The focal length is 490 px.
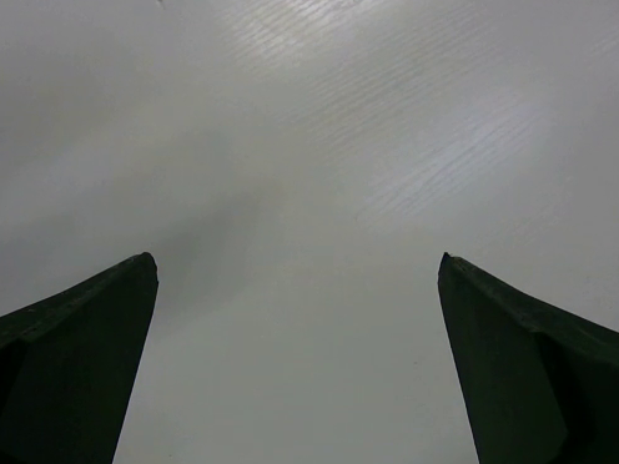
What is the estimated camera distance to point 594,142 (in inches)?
13.02

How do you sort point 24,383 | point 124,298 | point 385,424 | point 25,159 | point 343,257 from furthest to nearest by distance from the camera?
point 385,424, point 343,257, point 25,159, point 124,298, point 24,383

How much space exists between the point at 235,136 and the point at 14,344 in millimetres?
197

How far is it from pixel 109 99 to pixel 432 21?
0.182 metres

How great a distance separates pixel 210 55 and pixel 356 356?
214 millimetres

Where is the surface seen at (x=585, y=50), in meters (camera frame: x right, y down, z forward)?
(0.178, -0.117, 0.304)

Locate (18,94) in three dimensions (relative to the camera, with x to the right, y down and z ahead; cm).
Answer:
(-14.1, -6.7, 23.4)

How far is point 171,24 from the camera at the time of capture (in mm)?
240

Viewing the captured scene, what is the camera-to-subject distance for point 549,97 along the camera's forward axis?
0.310 meters

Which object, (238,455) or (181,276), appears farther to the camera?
(238,455)

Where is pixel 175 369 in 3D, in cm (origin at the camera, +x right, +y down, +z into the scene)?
(-8.2, 8.4, 30.5)

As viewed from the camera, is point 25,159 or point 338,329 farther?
point 338,329

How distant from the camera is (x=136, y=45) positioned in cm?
24.0

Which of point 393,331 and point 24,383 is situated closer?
point 24,383

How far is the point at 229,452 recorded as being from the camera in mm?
336

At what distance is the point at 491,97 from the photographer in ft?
0.981

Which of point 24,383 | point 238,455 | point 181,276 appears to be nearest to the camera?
point 24,383

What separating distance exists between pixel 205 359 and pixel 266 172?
123 millimetres

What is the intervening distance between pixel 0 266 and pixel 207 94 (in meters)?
0.142

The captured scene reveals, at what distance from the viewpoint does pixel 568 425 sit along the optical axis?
7.6 centimetres

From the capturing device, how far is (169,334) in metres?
0.296

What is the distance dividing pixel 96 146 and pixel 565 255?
12.73 inches

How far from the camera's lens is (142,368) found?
29.9 centimetres
